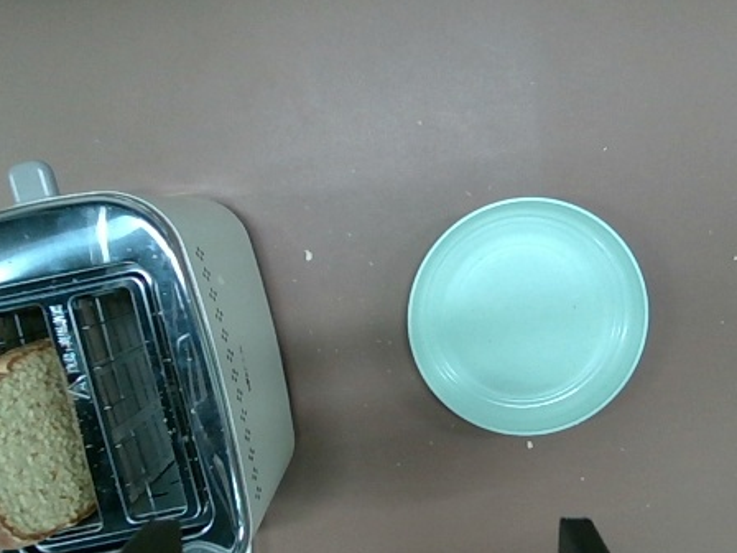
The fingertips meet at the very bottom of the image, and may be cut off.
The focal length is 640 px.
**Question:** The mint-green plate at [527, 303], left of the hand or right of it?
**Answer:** right

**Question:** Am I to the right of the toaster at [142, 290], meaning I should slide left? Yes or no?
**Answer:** yes

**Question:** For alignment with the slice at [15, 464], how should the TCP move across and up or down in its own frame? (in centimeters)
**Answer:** left: 20.6 cm; down: 4.8 cm

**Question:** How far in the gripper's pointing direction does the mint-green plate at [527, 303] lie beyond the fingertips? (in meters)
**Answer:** ~0.381 m

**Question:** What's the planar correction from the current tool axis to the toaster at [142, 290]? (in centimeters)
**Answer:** left: 14.3 cm; up: 4.5 cm

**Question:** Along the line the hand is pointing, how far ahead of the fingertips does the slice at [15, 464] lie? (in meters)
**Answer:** ~0.176 m

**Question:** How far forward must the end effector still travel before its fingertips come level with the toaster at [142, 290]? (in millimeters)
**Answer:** ~198 mm

